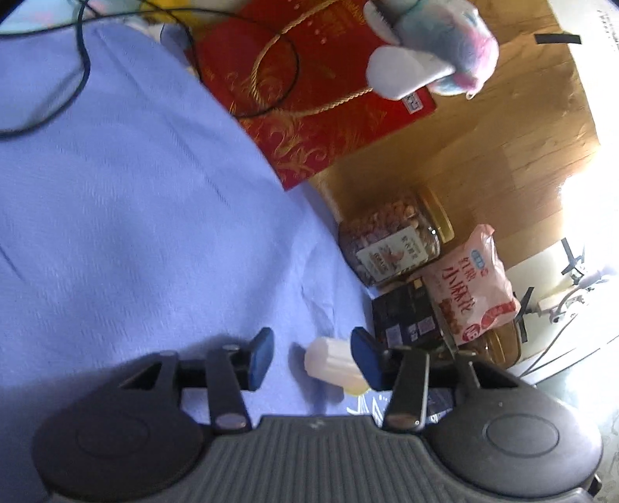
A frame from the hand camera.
what is distance of point (x=287, y=31) to the camera
[inches]
Answer:
8.7 in
what is distance of point (x=500, y=240) to the camera
[inches]
Answer:
18.0 in
what is distance of point (x=543, y=194) to the camera
[inches]
Answer:
15.3 in
what is distance of point (x=523, y=242) to the camera
[inches]
Answer:
17.7 in
what is distance of point (x=263, y=198) to the camera
[inches]
Answer:
10.2 in
what is distance of point (x=170, y=247) to the camera
[inches]
Answer:
5.6 in
distance from point (x=523, y=242) to point (x=263, y=198) in inches?
Answer:
19.4 in
Could you estimate how far point (x=344, y=249) is from the camera in inches?
Answer:
15.6 in
